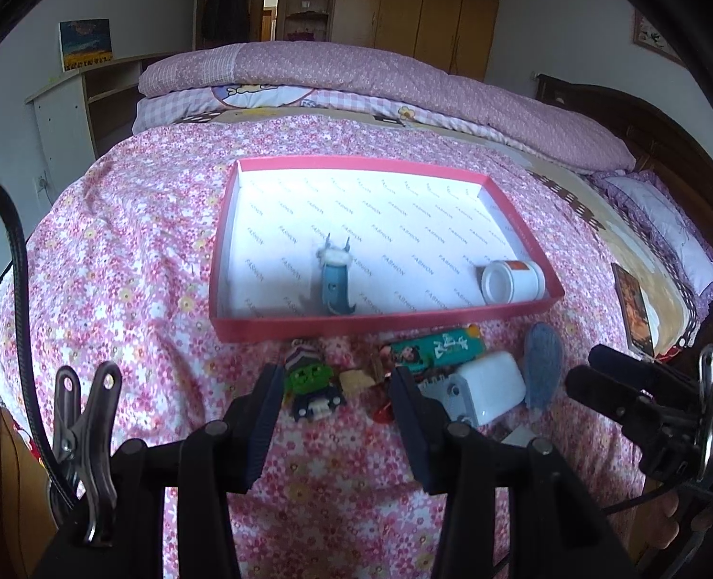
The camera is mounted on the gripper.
(1) What's the depth of the point at (263, 525) in this frame in millimetres? Just the number.
Solution: 111
(2) how far between the point at (267, 400) and the bed at (146, 239)
(Unit: millimetres) Just the number.
Solution: 184
(3) 100mm: is the red tray at (294, 332) farther than that from the camera?
Solution: Yes
(4) I'd like the distance from the camera to the blue toy at (335, 286). (Unit: millimetres) Just the number.
Solution: 204
(5) distance from camera to the bed at (146, 239) in millimetres? Just the number.
Solution: 187
(6) Report the depth value at the point at (184, 117). (Unit: millimetres) Just the number.
Solution: 579
(7) What's the z-distance of the point at (459, 134) from the camera in millimetres? Just the number.
Solution: 748
(8) distance camera the point at (267, 400)
(Unit: millimetres) Just the number.
Solution: 92
